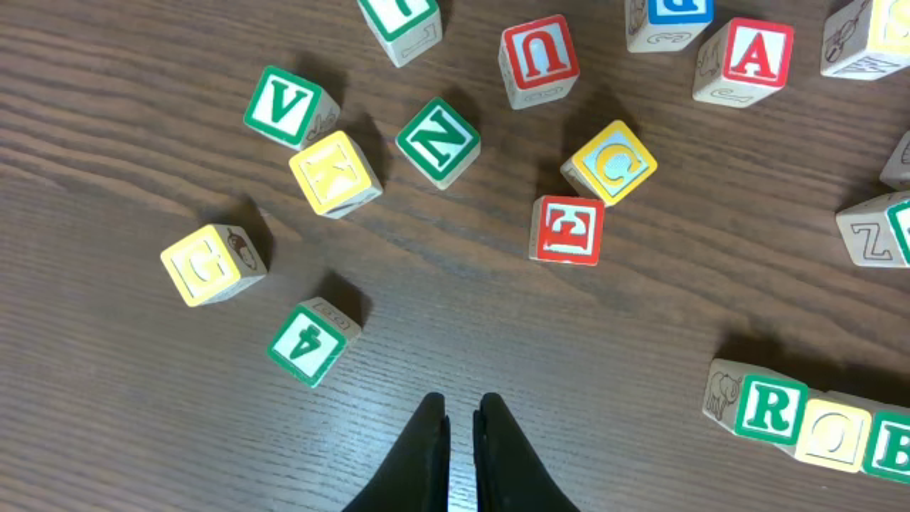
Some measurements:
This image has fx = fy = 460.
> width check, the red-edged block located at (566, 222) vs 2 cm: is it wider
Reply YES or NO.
YES.
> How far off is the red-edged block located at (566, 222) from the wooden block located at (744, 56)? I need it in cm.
11.1
